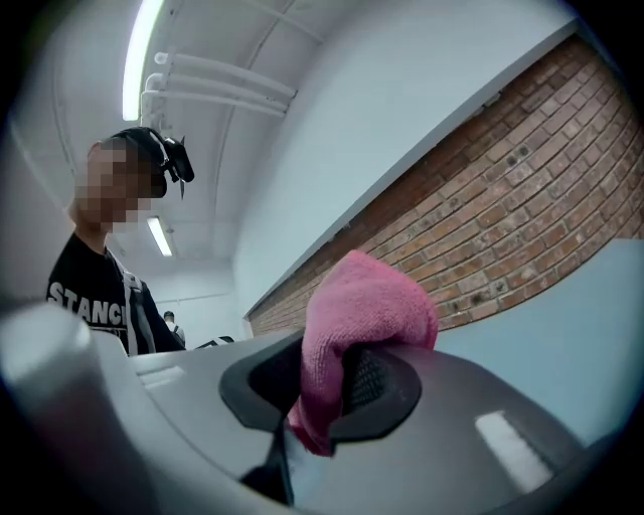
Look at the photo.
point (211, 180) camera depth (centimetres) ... 183.5
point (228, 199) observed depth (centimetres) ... 227.1
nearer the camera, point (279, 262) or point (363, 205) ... point (363, 205)
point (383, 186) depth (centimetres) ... 61.2
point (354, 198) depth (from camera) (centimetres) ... 65.7
